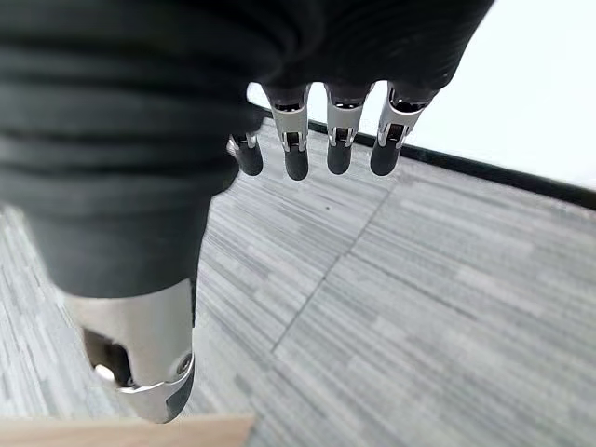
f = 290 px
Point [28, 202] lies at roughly 7 centimetres from the camera.
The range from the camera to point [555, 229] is 60 centimetres.
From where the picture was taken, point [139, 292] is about 8 centimetres away.
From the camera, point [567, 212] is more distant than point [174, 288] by 54 centimetres.
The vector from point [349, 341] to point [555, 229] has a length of 49 centimetres.
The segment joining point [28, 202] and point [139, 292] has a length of 3 centimetres.
